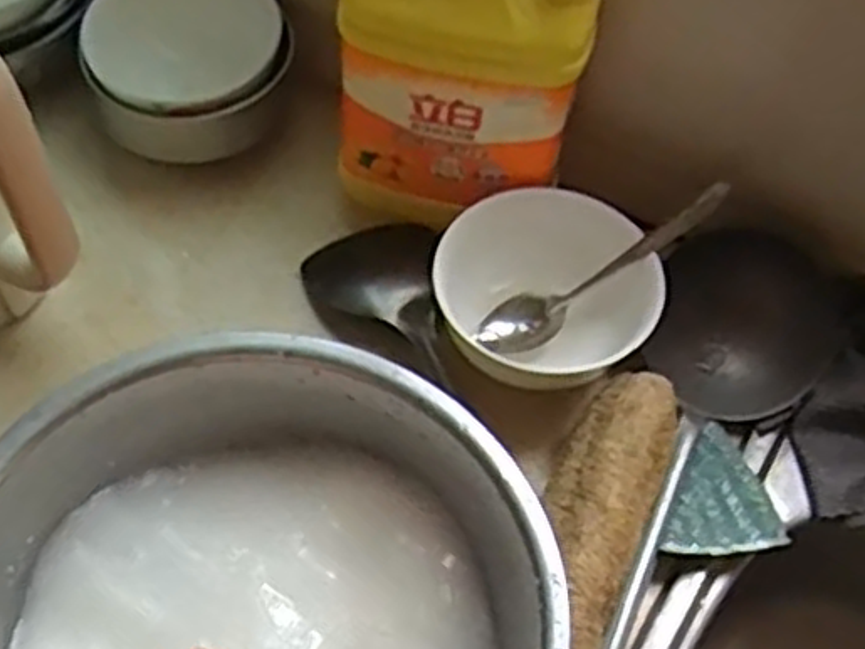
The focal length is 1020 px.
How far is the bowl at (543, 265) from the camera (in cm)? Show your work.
Edge pixels: (432, 289), (665, 289)
True size across the view ~ 14.6 cm
Size in the image = 665 - 432 = 233 px
Distance = focal length * true size / size in the image = 1020 * 14.6 / 233 = 63.9 cm
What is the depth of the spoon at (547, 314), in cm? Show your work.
Edge pixels: (474, 339), (724, 199)
True size across the view ~ 17.7 cm
Size in the image = sqrt((724 - 474)**2 + (339 - 199)**2) = 287 px
Distance = focal length * true size / size in the image = 1020 * 17.7 / 287 = 62.9 cm
